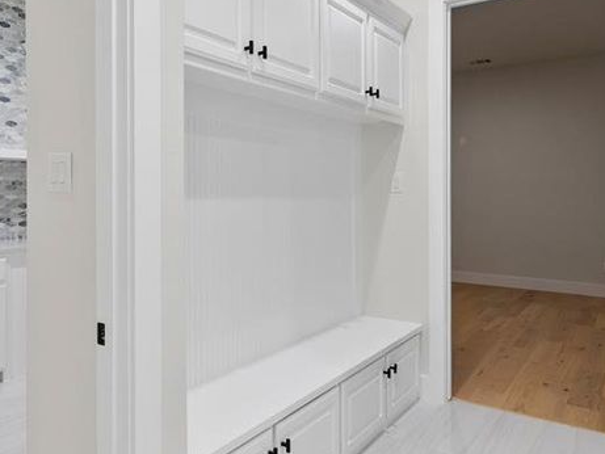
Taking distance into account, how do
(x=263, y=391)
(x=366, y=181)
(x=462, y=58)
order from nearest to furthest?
(x=263, y=391)
(x=366, y=181)
(x=462, y=58)

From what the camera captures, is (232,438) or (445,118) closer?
(232,438)

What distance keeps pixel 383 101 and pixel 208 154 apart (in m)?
1.26

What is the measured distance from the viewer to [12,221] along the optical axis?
4046 mm

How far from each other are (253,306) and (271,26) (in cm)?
125

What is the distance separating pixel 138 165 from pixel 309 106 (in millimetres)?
1593

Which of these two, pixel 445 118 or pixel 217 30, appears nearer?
pixel 217 30

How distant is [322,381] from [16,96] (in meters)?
3.18

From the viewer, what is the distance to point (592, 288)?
7168mm

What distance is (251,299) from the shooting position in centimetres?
267

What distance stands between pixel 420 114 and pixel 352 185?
57 cm

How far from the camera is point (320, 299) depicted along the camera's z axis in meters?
3.24

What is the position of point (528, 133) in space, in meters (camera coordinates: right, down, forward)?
(2.73, -1.18, 7.45)

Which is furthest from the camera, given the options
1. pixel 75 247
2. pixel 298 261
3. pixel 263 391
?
pixel 298 261

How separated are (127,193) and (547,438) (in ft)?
8.47

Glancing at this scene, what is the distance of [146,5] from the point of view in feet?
4.52

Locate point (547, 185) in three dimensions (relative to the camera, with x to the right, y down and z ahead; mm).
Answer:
(2912, -525, 7396)

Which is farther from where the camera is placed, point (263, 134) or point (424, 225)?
point (424, 225)

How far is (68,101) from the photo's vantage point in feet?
4.97

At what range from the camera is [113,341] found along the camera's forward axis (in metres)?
1.40

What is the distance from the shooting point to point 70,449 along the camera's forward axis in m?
1.58

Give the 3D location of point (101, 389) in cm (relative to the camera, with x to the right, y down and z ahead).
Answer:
(-51, 41, 143)

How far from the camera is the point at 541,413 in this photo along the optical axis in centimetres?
338
